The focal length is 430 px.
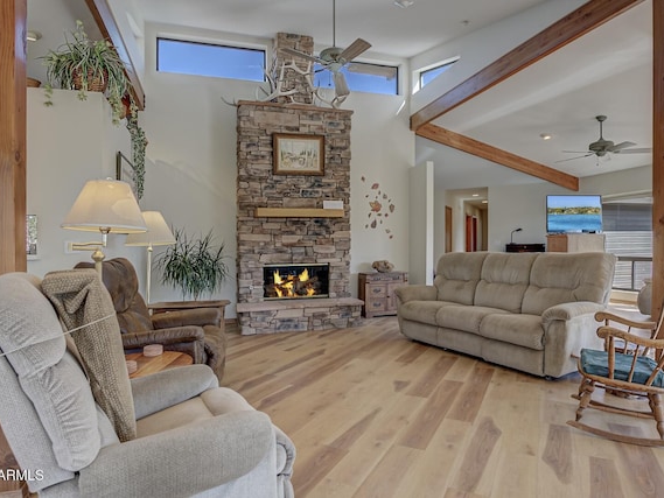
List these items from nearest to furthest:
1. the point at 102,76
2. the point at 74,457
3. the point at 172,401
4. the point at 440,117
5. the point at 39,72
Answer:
1. the point at 74,457
2. the point at 172,401
3. the point at 102,76
4. the point at 39,72
5. the point at 440,117

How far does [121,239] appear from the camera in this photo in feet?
14.3

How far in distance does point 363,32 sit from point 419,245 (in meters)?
3.35

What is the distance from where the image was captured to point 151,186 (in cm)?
606

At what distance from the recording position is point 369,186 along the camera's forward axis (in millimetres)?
7128

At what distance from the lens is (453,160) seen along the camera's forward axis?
27.8ft

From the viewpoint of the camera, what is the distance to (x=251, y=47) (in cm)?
654

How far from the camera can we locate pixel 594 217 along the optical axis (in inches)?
327

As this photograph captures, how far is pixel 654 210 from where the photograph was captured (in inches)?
137

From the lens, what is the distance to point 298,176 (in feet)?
20.2

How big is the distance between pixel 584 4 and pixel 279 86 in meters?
3.52

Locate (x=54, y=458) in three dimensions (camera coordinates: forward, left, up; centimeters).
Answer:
(113, 72, -55)

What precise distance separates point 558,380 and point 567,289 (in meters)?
0.91

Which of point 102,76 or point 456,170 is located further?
point 456,170

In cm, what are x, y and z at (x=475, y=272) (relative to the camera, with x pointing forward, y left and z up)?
(512, -170, -28)

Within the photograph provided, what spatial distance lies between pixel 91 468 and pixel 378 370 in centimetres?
307

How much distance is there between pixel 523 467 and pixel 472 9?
523cm

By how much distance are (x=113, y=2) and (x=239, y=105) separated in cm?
197

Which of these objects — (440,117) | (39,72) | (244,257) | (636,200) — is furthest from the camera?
(636,200)

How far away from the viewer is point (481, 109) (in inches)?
267

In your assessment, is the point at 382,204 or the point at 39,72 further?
the point at 382,204

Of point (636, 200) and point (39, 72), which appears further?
point (636, 200)

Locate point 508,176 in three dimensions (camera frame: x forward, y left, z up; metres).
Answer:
(9.07, -3.69, 1.52)
